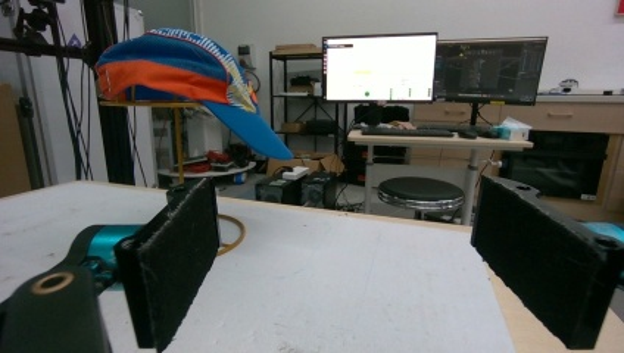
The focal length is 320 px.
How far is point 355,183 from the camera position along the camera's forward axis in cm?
303.9

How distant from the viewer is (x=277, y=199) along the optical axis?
1728 millimetres

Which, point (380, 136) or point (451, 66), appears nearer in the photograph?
point (380, 136)

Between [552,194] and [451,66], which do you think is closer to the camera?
[451,66]

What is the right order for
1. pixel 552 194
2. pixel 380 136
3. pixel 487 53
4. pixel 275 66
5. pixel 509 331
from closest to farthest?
pixel 509 331 < pixel 380 136 < pixel 487 53 < pixel 552 194 < pixel 275 66

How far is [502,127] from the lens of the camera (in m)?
1.475

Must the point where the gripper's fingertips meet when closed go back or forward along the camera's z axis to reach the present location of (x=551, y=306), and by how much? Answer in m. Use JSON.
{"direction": "back", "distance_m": 0.040}

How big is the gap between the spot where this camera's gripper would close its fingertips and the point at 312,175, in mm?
1894

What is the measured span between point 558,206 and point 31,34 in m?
3.043

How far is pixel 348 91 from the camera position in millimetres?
1794

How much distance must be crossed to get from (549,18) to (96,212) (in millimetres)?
3205

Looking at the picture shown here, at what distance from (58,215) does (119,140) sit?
1.033 m

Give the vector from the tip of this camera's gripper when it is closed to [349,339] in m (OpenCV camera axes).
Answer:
(0.021, 0.124, 0.142)

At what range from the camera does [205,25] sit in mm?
3594

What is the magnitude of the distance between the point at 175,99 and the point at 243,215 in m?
0.220

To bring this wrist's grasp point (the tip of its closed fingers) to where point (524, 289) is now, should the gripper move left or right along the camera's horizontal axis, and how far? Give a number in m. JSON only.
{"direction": "right", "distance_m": 0.045}

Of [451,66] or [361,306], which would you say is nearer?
[361,306]

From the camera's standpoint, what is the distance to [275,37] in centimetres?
332.4

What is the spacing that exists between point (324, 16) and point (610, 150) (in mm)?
2500

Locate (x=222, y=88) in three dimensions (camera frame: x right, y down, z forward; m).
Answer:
(-0.098, -0.096, 0.353)

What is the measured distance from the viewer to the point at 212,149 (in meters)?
3.299

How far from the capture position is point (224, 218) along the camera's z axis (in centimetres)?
49.8

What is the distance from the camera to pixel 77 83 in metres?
1.546

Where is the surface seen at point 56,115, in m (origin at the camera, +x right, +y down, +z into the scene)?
(-1.410, -0.334, 1.753)

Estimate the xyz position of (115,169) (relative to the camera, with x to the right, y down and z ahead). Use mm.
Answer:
(-882, -27, 1429)

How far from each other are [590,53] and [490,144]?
1893 millimetres

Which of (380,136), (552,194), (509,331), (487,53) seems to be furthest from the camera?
(552,194)
